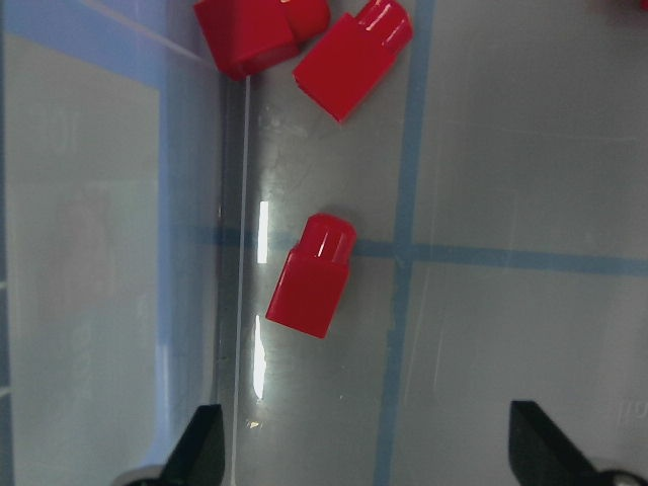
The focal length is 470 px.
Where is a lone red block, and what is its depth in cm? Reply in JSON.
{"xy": [311, 277], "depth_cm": 22.5}
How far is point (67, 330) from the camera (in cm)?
14.4
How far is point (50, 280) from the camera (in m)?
0.14
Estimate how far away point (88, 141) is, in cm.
14.7
